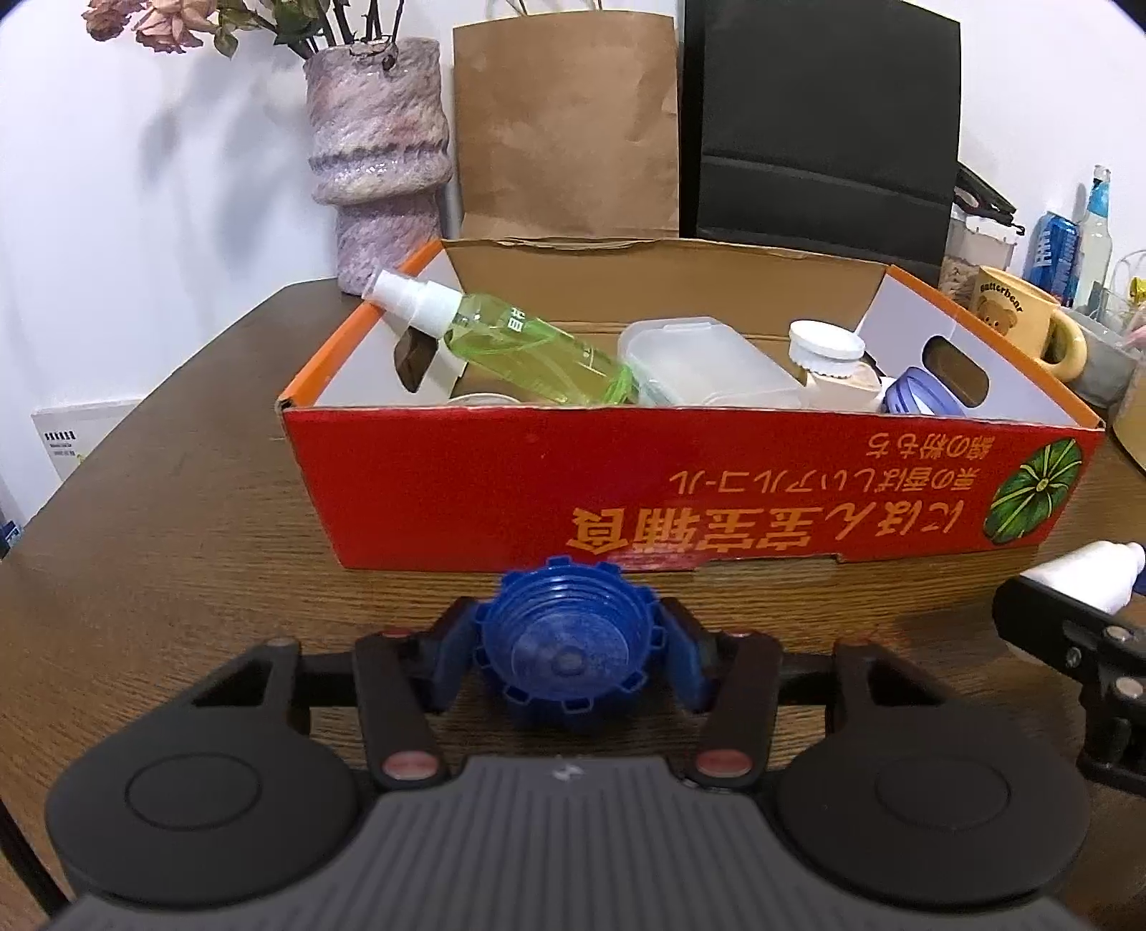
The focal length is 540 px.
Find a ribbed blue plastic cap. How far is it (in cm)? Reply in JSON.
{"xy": [571, 634], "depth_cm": 14.5}
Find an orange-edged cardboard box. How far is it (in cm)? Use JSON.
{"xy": [415, 483], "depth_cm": 16.0}
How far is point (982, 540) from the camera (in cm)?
18.3
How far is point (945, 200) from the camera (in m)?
0.36
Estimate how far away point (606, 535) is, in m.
0.17
